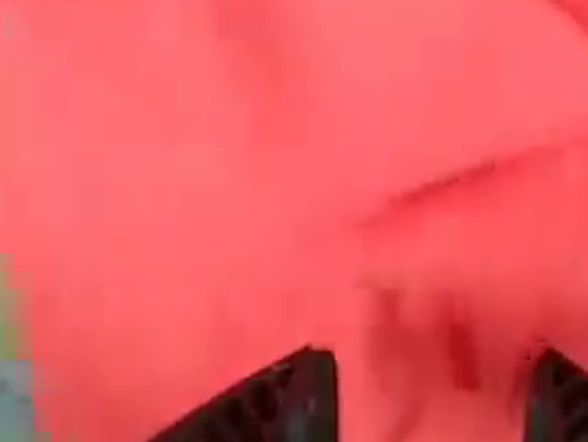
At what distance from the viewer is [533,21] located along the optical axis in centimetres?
13.2

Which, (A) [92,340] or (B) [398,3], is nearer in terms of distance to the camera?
(B) [398,3]

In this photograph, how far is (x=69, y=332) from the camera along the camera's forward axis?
0.167 meters

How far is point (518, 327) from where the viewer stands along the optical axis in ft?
0.478

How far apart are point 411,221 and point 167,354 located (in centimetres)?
4.9

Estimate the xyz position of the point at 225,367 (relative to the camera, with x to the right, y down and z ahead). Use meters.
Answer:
(-0.011, 0.024, 0.166)

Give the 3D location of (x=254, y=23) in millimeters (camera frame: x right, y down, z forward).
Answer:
(-5, -27, 140)

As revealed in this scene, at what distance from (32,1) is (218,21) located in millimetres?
25

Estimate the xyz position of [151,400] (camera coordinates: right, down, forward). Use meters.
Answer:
(-0.023, 0.030, 0.171)

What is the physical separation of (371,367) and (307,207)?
0.088 feet

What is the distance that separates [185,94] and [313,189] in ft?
0.075

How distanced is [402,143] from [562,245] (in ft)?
0.089

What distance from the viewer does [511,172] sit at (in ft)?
0.458

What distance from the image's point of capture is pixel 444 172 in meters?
0.141

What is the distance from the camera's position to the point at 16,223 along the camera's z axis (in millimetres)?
159

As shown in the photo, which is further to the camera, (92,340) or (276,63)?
(92,340)

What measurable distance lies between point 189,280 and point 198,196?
15 mm

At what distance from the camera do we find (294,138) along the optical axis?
14.5cm

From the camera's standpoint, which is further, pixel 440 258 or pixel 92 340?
pixel 92 340

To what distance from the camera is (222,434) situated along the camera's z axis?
0.114 m

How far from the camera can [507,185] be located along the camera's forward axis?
0.140 m
